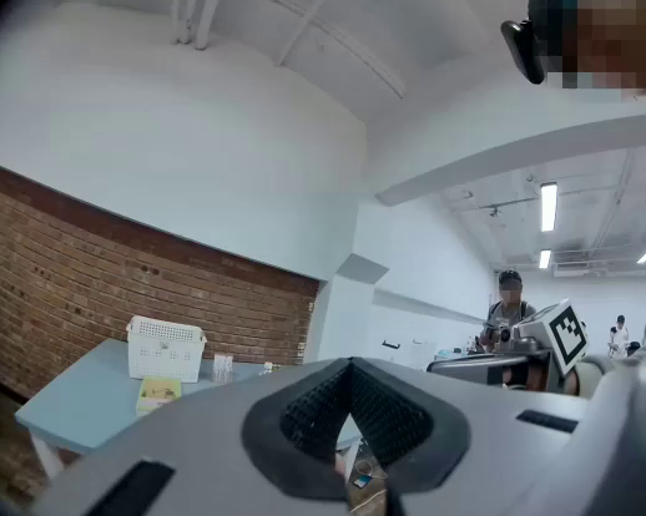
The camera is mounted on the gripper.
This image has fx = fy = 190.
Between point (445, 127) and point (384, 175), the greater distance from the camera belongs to point (384, 175).
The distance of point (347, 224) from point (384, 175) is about 0.5 meters.
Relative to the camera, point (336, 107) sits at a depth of 1.6 meters.
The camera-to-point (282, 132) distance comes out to 1.3 meters.
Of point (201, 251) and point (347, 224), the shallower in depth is point (201, 251).
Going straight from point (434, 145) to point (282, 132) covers 1.1 meters.
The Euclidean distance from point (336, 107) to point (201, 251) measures 1.7 meters.
